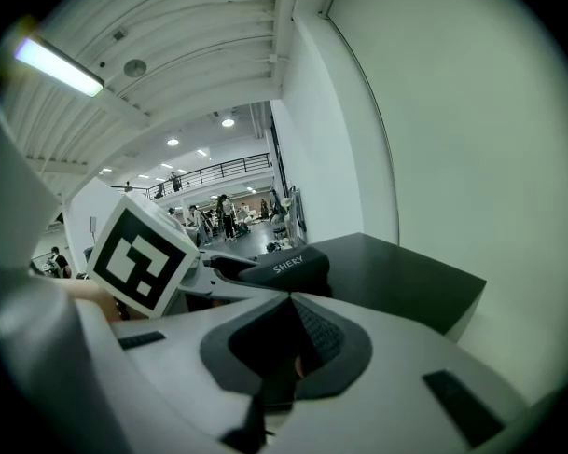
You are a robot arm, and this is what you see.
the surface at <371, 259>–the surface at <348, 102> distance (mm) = 751
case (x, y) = <289, 265>
